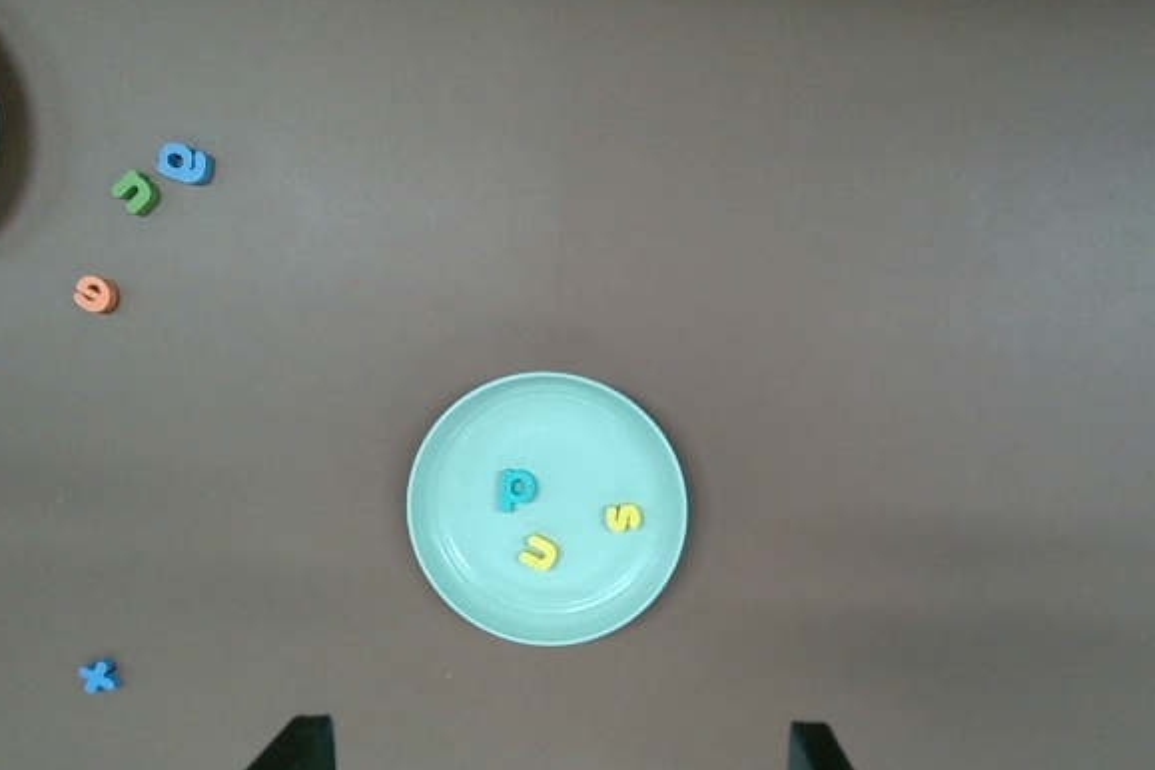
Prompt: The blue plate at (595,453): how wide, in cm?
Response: 19.8

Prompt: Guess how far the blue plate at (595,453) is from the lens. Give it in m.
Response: 0.557

